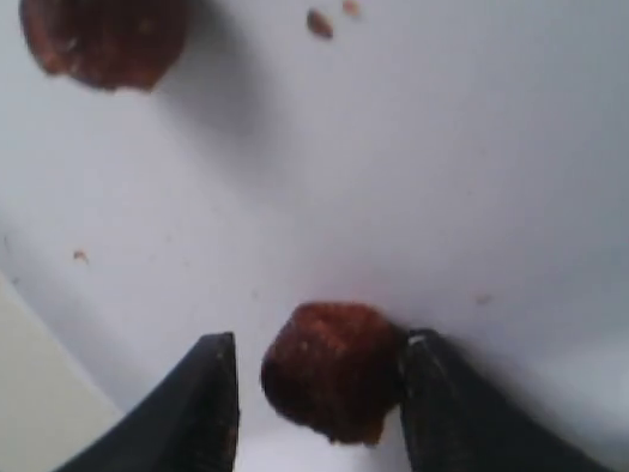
**point 161,454 vs point 493,233, which is further away**
point 493,233

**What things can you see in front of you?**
I can see two dark red-brown lumps, some small crumbs, a white surface, a beige patch at the lower left and my two black gripper fingers.

**What depth does the camera see the wrinkled dark red-brown date @ 332,371 at in millimeters?**
about 119 mm

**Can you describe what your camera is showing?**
It is a blurry close-up of my black gripper fingers on either side of a dark red-brown lump on a white surface, with a similar lump at the upper left and a few crumbs around.

**please estimate depth for point 204,357
I need it in millimeters.**
about 104 mm

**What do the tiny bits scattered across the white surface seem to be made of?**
They look like small reddish-brown crumbs, perhaps of food, though the blur makes it hard to be certain.

